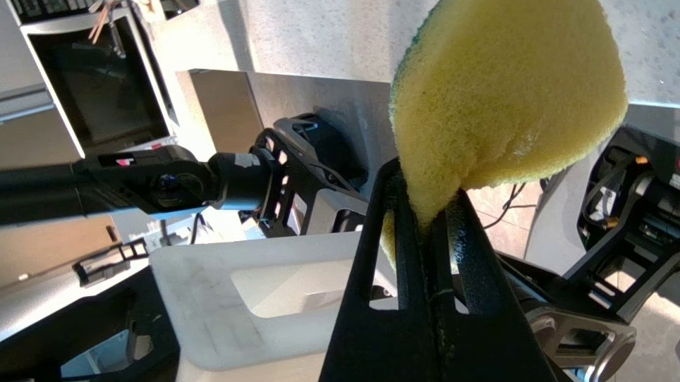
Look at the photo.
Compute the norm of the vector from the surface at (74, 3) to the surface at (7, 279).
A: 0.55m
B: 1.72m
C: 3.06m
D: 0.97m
C

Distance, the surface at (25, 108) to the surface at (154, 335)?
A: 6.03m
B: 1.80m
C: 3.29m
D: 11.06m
B

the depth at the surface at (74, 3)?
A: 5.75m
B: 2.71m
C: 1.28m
C

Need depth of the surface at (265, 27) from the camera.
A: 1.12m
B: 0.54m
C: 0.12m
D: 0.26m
B

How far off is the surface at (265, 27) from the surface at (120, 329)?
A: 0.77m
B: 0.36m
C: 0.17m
B

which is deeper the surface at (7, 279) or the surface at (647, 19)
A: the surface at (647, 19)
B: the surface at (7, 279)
B

